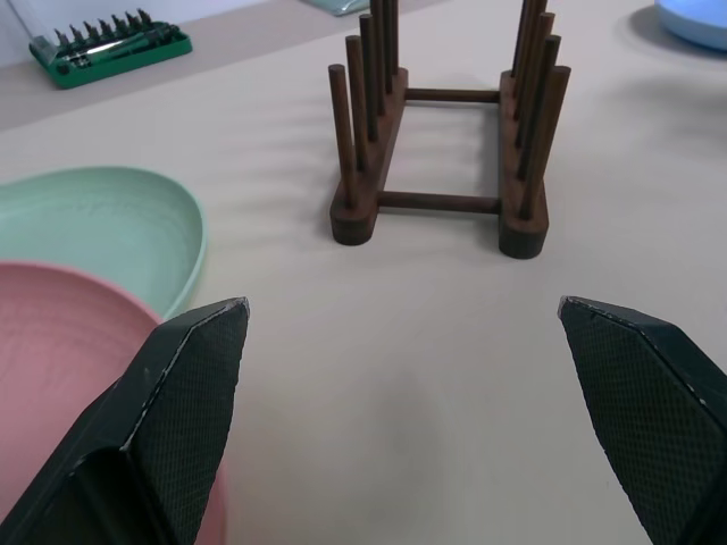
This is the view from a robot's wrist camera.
How much further from the lens than point column 407, row 467 is point column 449, row 360? [m]
0.033 metres
How much further from the lens than point column 650, row 483 is point column 235, row 354? [m]
0.024 metres
How much further from the lens than point column 401, row 500 is point column 220, row 288? [m]
0.079 metres
Give me the direct distance from point column 401, row 500 to point column 235, row 354. [m]
0.091 metres
How far is point column 441, row 499 from me, looking through this camera? [m]
0.150 metres
I'm wondering how far point column 650, row 483 is from point column 407, row 467. [m]
0.101 metres
So how far is point column 441, row 499 from point column 449, row 360? [m]
0.058 metres
